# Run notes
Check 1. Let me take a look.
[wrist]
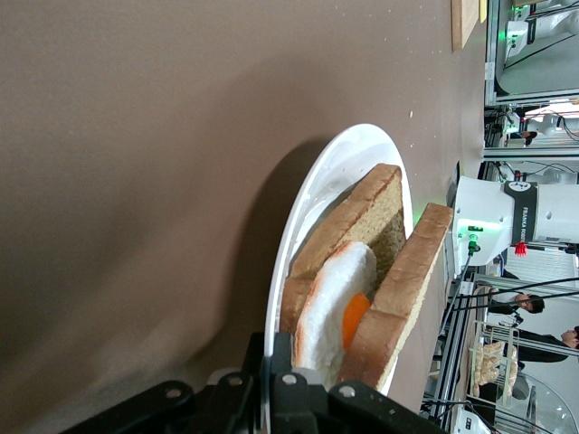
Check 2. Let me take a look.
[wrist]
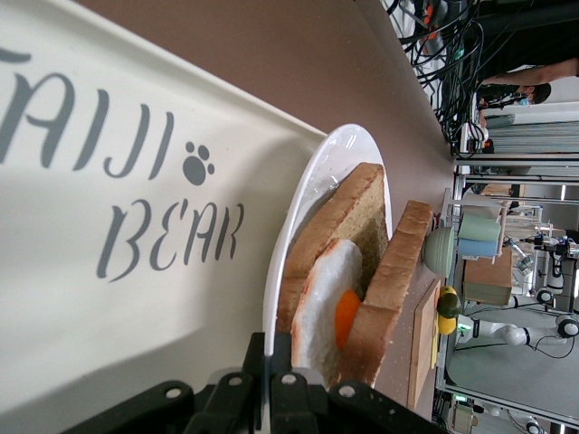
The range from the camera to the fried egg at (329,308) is 18.8 cm.
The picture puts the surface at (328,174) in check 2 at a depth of 22.6 cm.
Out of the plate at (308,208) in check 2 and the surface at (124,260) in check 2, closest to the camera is the surface at (124,260) in check 2.
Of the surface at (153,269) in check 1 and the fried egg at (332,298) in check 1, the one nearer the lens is the surface at (153,269) in check 1.
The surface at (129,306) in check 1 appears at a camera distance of 11.7 cm.
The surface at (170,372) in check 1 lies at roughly 13.3 cm from the camera.
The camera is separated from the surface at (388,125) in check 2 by 45.3 cm.
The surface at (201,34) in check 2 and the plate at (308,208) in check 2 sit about 11.2 cm from each other.
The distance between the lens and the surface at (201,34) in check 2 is 15.8 cm.
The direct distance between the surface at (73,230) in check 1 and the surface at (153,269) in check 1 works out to 3.1 cm.
